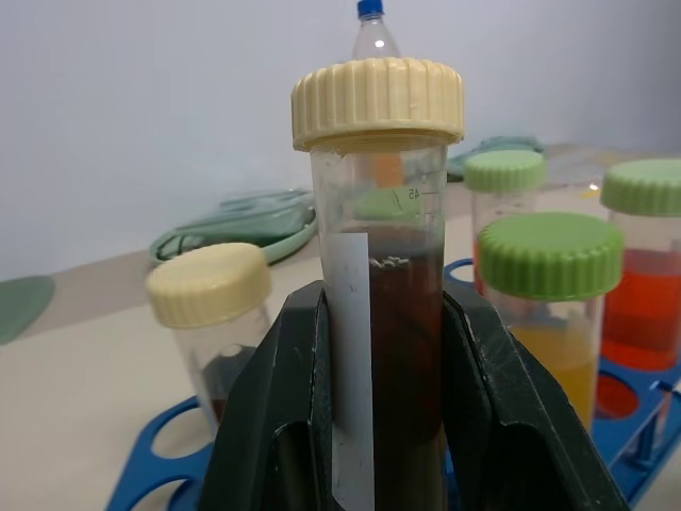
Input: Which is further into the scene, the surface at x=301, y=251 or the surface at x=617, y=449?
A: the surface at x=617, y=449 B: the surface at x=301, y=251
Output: B
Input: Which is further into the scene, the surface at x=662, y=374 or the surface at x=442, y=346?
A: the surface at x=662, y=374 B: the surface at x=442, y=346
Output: A
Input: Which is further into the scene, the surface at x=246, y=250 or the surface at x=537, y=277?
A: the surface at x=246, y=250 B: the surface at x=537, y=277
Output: A
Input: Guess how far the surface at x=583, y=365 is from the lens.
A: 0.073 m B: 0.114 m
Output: B
